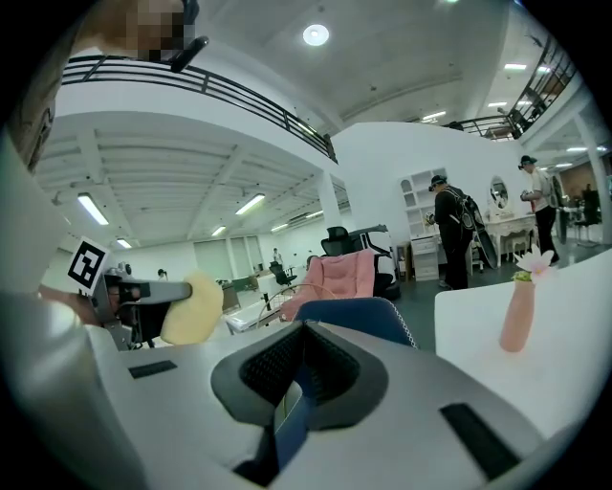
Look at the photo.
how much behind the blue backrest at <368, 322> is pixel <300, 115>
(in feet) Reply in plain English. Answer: The camera's distance to pixel <300, 115> is greater than its distance to the blue backrest at <368, 322> by 13.1 feet.
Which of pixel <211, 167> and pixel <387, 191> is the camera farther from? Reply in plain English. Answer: As for pixel <211, 167> and pixel <387, 191>, the farther away is pixel <387, 191>.
